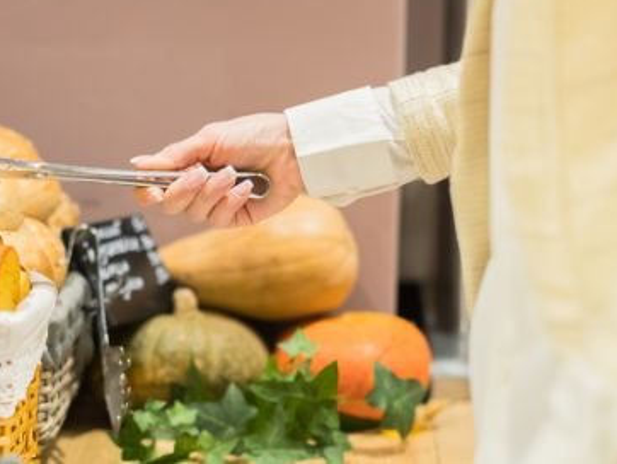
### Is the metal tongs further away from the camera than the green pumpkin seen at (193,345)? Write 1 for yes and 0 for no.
0

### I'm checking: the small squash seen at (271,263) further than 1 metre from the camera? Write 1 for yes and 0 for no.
1

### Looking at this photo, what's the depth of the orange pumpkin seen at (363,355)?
~1.8 metres.

